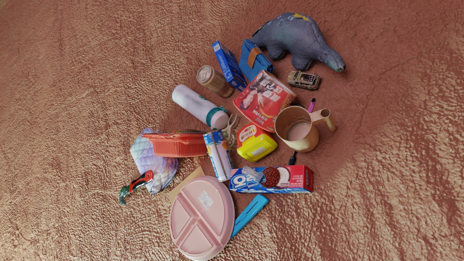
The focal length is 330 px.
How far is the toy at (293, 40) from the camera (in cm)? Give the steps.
Opposite edges: (282, 13), (339, 71)
Physical size: about 21.4 cm
Size in the image = sqrt((339 - 282)^2 + (71 - 13)^2) = 81 px
Distance = focal length * physical size / size in the image = 330 * 21.4 / 81 = 87.2 cm
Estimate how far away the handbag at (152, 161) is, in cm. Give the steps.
Opposite edges: (141, 132), (167, 186)
Physical size: about 19.1 cm
Size in the image = sqrt((167 - 141)^2 + (186 - 132)^2) = 60 px
Distance = focal length * physical size / size in the image = 330 * 19.1 / 60 = 105.1 cm
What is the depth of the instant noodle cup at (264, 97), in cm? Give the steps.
Opposite edges: (233, 99), (274, 131)
Physical size: about 13.1 cm
Size in the image = sqrt((274 - 233)^2 + (131 - 99)^2) = 52 px
Distance = focal length * physical size / size in the image = 330 * 13.1 / 52 = 83.1 cm
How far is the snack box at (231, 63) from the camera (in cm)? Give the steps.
Opposite edges: (216, 40), (241, 91)
Physical size: about 16.6 cm
Size in the image = sqrt((241 - 216)^2 + (91 - 40)^2) = 57 px
Distance = focal length * physical size / size in the image = 330 * 16.6 / 57 = 96.1 cm
